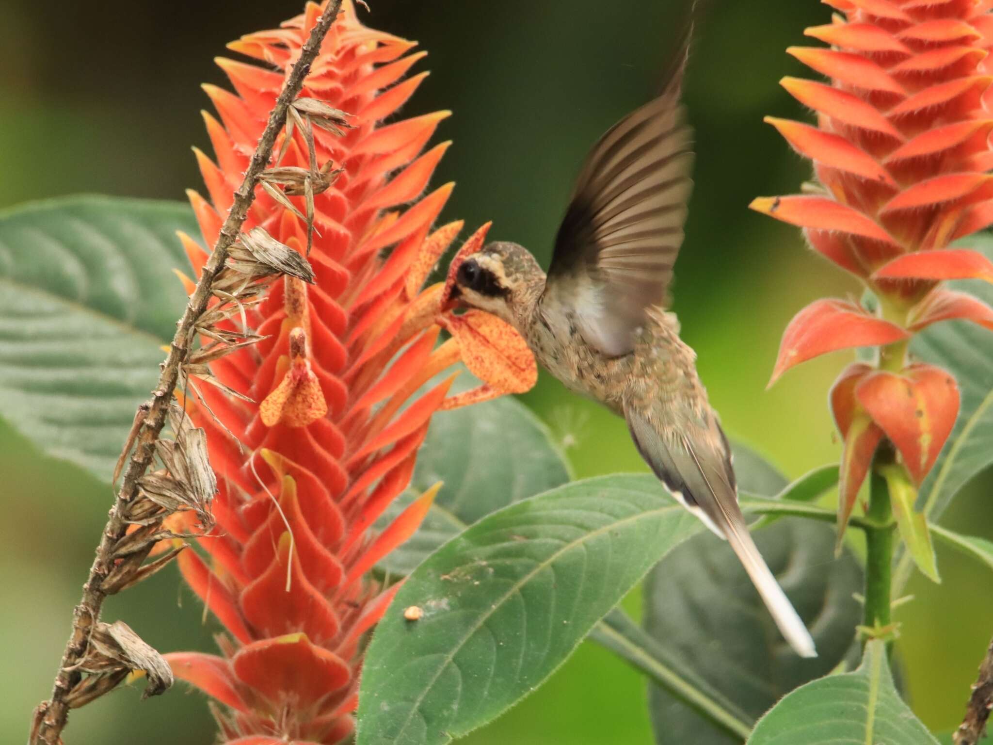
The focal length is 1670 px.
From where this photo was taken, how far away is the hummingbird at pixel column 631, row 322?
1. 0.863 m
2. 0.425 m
2
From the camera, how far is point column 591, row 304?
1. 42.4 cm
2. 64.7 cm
1
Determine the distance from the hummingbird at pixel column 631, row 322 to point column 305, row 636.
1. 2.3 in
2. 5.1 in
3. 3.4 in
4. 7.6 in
2
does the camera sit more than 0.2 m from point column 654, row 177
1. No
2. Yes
2
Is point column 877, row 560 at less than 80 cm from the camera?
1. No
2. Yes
2
